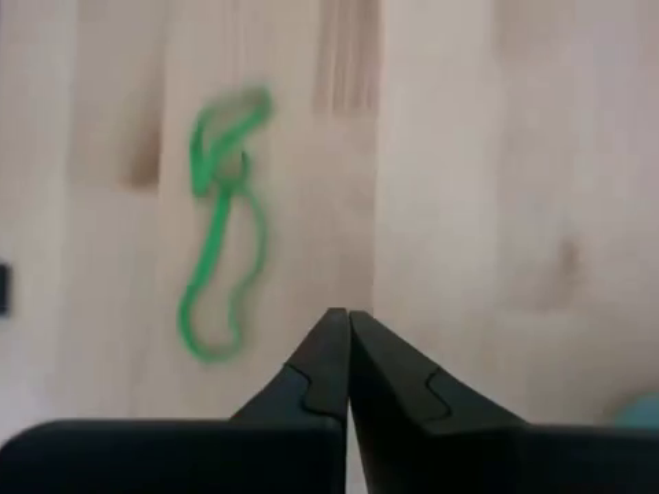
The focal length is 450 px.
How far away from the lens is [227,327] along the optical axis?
0.18 meters

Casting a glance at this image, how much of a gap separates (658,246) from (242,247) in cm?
15.6

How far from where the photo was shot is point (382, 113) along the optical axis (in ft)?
0.59

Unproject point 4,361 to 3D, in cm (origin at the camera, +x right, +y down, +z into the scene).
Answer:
(-15.0, 5.3, 19.7)

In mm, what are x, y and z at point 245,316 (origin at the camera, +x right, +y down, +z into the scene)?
(-35, 29, 183)

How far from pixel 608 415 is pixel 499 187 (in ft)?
0.30

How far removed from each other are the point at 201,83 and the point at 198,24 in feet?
0.09

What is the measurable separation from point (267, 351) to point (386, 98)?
11.4 cm

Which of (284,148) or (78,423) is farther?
(284,148)

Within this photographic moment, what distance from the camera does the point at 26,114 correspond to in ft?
0.66

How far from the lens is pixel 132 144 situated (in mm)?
194

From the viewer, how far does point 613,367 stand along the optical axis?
0.17 meters

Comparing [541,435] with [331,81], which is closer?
[541,435]

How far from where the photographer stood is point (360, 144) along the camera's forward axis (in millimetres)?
181

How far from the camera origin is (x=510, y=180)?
0.17 meters

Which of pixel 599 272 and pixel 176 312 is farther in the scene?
pixel 176 312

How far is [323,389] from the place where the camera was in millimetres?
66

